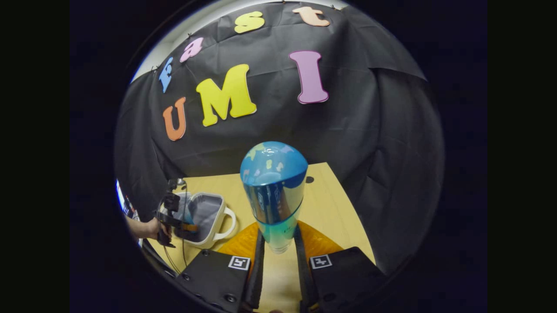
### How far off is the point at (x=371, y=156) from whoever took this picture (cm)? Leave out the unit.
81.5

### Depth estimate for the point at (x=221, y=81), please. Give it in cm. Leave out the unit.
59.0

### What's the range from the camera to the point at (x=391, y=113) (cm)? Leave out the unit.
55.9

### Could you work out the distance between the point at (x=222, y=155) and the point at (x=371, y=156) (cm)? Leave out the unit.
98.7

### Which is more close to camera, the point at (x=337, y=187) or the point at (x=222, y=155)?
point at (x=337, y=187)

